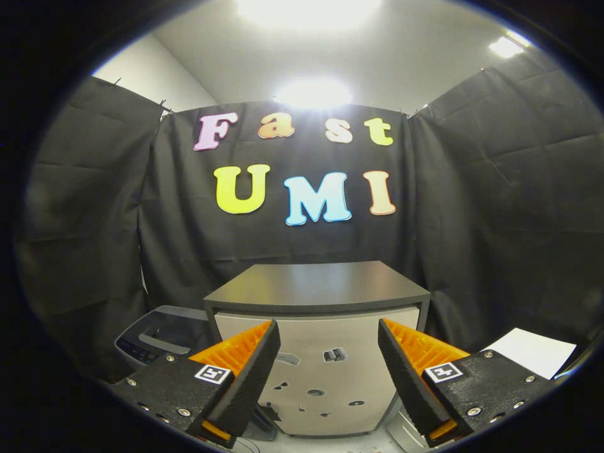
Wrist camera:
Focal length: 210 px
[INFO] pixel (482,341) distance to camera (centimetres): 56.3
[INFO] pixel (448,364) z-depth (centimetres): 5.5
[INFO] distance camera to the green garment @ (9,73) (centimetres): not in the image
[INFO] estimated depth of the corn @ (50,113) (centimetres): no corn in this image
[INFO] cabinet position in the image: (318,317)
